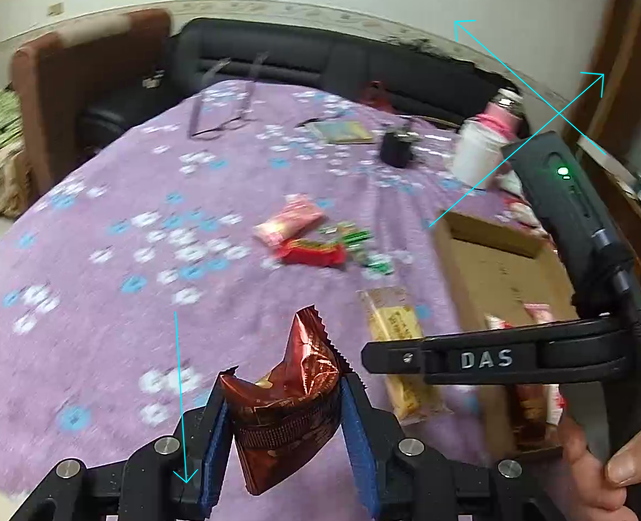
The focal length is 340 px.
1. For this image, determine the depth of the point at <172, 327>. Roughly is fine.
10 inches
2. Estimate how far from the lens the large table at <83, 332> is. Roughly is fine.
9 inches
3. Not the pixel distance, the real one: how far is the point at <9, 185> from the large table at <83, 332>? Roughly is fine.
64 inches
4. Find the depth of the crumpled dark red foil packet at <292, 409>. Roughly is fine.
4 inches
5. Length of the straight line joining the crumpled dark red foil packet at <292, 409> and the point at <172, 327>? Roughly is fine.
8 inches
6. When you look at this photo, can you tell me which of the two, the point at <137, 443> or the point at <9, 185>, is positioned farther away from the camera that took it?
the point at <9, 185>
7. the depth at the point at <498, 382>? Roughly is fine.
4 inches
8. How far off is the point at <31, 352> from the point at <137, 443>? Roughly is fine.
5 inches
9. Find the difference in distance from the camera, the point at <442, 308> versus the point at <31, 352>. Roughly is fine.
6 inches
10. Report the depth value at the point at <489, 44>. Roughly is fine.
54 inches
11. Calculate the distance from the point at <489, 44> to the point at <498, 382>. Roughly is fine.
77 inches
